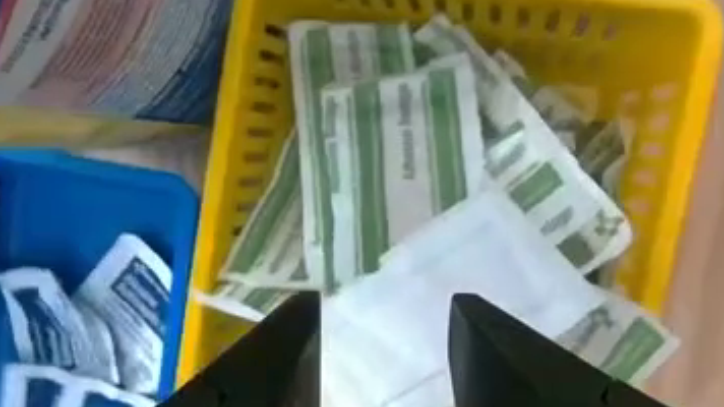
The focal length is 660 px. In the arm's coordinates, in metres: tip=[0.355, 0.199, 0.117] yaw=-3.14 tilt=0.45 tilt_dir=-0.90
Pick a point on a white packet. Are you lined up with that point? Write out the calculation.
White packet: at (393, 314)
Spot straight below the gripper: (438, 299)
Offset right in the picture ≈ -0.010 m
Offset up in the picture ≈ -0.004 m
Picture right, in the arm's axes = (cos(yaw), sin(yaw)) = (cos(-3.14), sin(-3.14)) = (-1.000, -0.002)
Picture up, in the arm's axes = (-sin(yaw), cos(yaw)) = (0.002, -1.000)
Move = offset right × picture right + offset up × picture up = -0.010 × (-1.000, -0.002) + (-0.004) × (0.002, -1.000) = (0.010, 0.004) m
Goal = tip + move = (0.355, 0.199) + (0.010, 0.004) = (0.365, 0.203) m
Length of the move = √(0.010² + 0.004²) = 0.011 m
Lined up (within 0.02 m)? 0.011 < 0.02, so yes
